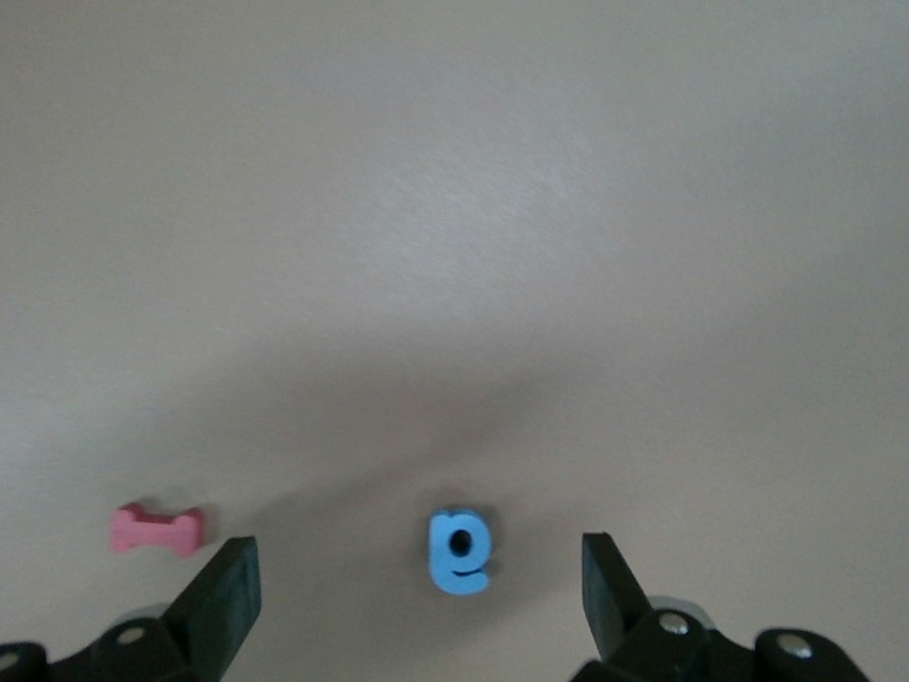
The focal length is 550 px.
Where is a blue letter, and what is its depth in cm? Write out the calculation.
Pixel: (459, 533)
Edges: (460, 510), (460, 594)
Apparent span = 594 − 510 = 84 px
Real span ≈ 3.3 cm
Depth = focal length × real span / apparent span = 550 × 3.3 / 84 = 21.6 cm
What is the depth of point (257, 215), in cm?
20.6
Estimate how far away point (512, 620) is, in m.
0.23
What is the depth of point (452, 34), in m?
0.21
